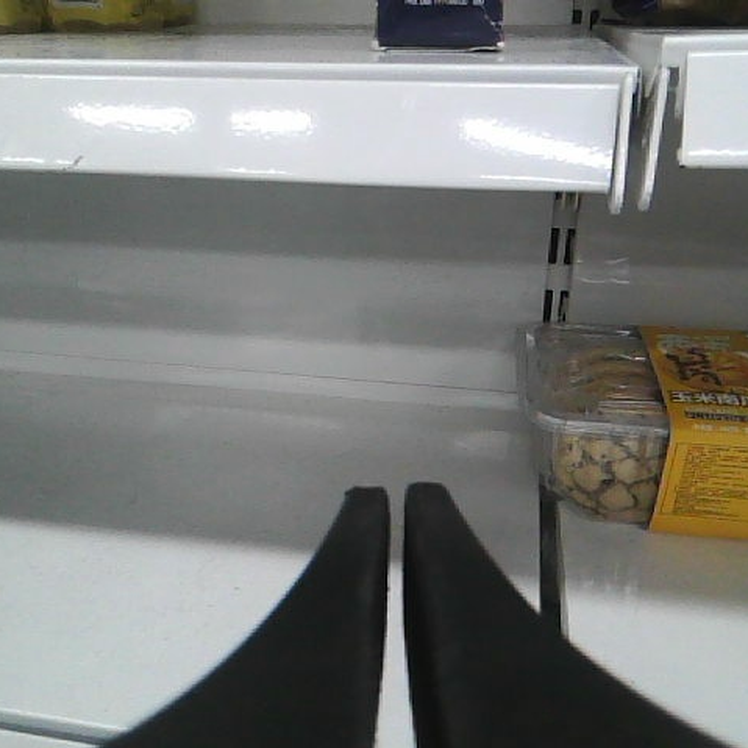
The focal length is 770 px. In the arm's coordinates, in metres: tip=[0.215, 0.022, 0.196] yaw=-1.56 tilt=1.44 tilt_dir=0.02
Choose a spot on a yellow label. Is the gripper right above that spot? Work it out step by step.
Yellow label: at (737, 430)
Where the gripper would land: below the image
Error right in the image: about 0.196 m
Error up in the image: about 0.269 m
Image right, in the arm's axes = (cos(yaw), sin(yaw)) = (cos(-1.56), sin(-1.56)) = (0.011, -1.000)
Image up, in the arm's axes = (-sin(yaw), cos(yaw)) = (1.000, 0.011)
Move = error right * image right + error up * image up = 0.196 * (0.011, -1.000) + 0.269 * (1.000, 0.011) = (0.271, -0.193) m
Target = tip + move = (0.215, 0.022) + (0.271, -0.193) = (0.486, -0.171) m
Distance to move = sqrt(0.271^2 + (-0.193)^2) = 0.333 m
Lined up (within 0.02 m)? 0.333 >= 0.02, so no
